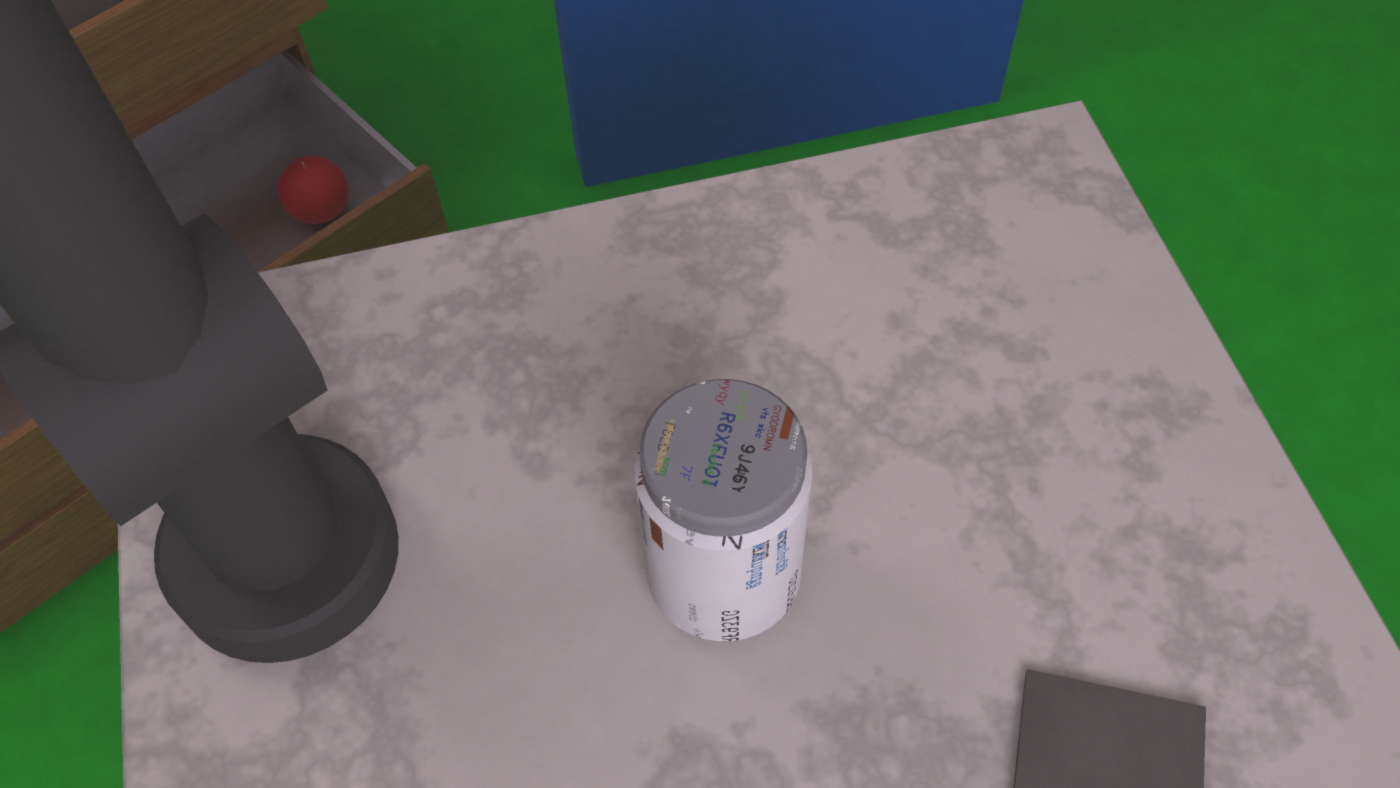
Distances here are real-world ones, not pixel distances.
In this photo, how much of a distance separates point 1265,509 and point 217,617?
1.705 feet

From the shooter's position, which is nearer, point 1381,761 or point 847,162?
point 1381,761

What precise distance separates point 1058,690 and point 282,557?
366mm

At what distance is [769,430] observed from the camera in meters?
0.552

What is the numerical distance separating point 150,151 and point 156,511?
1.013 m

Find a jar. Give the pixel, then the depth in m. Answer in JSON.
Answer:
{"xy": [723, 507], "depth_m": 0.532}

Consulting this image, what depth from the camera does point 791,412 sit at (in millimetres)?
557

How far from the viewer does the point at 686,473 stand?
54.1 centimetres

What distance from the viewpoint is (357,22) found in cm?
191.9

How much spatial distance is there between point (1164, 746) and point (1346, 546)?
3.213ft

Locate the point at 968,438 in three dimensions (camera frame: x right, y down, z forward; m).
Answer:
(0.143, 0.024, 0.694)

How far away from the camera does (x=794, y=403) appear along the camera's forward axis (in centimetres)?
70.7

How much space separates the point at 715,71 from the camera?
162.2 cm

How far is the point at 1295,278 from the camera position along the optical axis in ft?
5.377

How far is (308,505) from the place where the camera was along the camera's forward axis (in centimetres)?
59.5

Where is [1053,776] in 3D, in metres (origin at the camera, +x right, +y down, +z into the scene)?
(0.160, 0.174, 0.593)

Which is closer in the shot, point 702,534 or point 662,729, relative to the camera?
point 702,534

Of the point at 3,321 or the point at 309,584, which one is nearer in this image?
the point at 309,584
